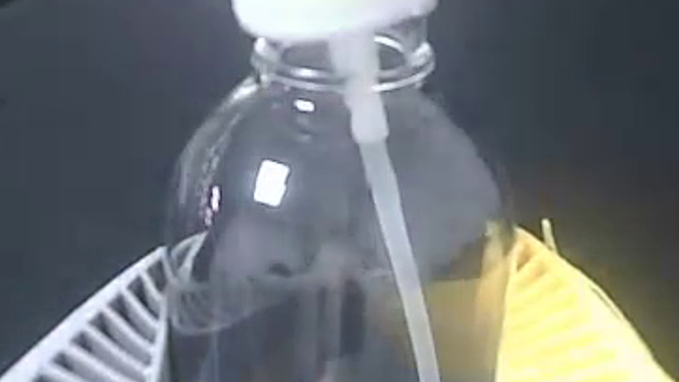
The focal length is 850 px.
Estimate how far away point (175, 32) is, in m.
0.456
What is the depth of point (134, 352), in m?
0.100
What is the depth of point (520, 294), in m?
0.110
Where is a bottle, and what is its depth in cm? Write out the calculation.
Location: (286, 307)
Edges: (168, 299), (503, 299)
Span in pixels = 503 - 168 = 335 px
Actual span ≈ 4.1 cm
Depth = focal length · actual span / span in pixels = 850 · 4.1 / 335 = 10.4 cm
